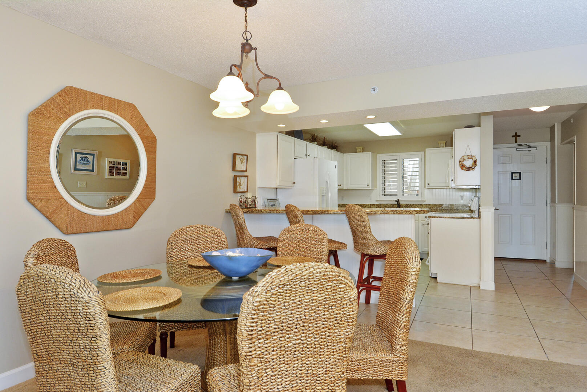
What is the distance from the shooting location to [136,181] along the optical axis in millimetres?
3086

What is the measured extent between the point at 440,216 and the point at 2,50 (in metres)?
4.67

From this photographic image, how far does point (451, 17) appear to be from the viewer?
95.4 inches

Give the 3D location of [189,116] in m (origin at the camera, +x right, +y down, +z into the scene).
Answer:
(-1.08, -0.82, 3.71)

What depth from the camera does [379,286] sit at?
12.1 feet

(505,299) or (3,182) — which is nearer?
(3,182)

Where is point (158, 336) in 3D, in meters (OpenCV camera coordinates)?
(-1.13, 1.17, 3.01)

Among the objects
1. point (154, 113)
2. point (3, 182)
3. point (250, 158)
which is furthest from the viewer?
point (250, 158)

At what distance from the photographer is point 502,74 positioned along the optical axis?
3080 millimetres

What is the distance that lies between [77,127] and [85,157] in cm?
22

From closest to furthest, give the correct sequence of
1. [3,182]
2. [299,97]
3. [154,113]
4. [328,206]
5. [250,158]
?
[3,182]
[154,113]
[299,97]
[250,158]
[328,206]

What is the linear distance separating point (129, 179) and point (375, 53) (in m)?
2.33

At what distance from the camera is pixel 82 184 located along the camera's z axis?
2.66 metres

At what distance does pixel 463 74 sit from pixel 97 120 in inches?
122

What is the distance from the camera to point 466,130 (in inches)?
189

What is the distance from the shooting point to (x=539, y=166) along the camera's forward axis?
623 centimetres

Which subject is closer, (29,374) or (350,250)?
(29,374)

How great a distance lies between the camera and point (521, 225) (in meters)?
6.36

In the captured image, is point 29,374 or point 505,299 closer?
point 29,374

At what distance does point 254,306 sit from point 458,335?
2.59m

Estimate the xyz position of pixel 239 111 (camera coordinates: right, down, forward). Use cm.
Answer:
(-34, -54, 229)

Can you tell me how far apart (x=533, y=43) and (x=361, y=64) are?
135 cm

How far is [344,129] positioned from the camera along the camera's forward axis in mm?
6355
